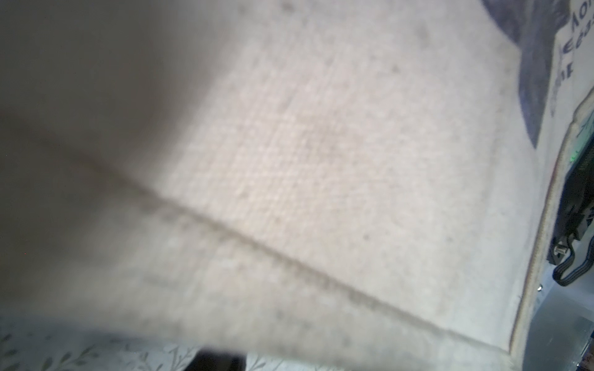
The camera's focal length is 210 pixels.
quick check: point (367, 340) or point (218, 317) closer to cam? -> Of point (367, 340) and point (218, 317), the one in front from the camera's view is point (367, 340).
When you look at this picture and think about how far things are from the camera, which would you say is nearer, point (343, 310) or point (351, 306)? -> Weighing point (343, 310) against point (351, 306) for camera distance, the nearer is point (351, 306).
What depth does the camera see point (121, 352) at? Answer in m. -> From the viewpoint of this photo, point (121, 352) is 0.085 metres away.
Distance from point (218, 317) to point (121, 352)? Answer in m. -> Going straight from point (121, 352) to point (218, 317) covers 0.041 metres.
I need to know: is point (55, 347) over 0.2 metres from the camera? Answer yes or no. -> no
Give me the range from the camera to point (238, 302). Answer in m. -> The distance between the lens and point (238, 302) is 0.089 metres.
